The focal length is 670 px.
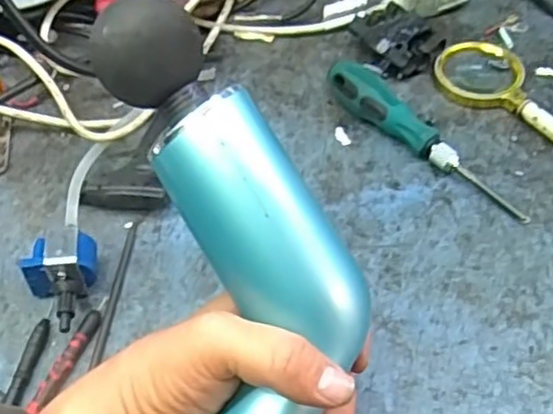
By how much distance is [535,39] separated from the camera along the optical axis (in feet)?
1.94

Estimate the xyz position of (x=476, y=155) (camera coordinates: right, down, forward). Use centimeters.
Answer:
(14.8, -3.7, 50.3)

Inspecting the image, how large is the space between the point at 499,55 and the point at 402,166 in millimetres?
135

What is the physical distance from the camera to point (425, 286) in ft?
1.40

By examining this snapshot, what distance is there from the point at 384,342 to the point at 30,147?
0.30 m

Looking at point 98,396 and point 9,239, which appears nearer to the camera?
point 98,396

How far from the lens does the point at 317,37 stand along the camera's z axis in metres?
0.59

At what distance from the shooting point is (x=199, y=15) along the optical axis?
580mm

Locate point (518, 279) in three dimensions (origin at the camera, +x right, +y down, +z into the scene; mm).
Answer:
(155, 47, 430)

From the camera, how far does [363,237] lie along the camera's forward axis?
1.479 feet

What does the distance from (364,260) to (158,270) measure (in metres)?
0.14

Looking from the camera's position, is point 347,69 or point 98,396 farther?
point 347,69

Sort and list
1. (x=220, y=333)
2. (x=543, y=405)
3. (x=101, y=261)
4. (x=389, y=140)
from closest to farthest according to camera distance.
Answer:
(x=220, y=333)
(x=543, y=405)
(x=101, y=261)
(x=389, y=140)

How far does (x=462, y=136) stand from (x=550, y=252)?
11.8 cm

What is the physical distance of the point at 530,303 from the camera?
1.371 feet

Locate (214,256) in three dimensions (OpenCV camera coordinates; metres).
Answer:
(-0.028, 0.023, 0.298)

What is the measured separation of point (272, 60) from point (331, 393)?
365 millimetres

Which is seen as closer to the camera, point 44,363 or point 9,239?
point 44,363

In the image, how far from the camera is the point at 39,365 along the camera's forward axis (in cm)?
39.1

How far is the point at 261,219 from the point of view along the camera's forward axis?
0.28 m

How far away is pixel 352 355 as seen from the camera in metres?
0.30

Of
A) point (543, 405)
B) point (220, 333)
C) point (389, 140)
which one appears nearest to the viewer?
point (220, 333)

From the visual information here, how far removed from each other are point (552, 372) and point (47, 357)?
0.988 ft
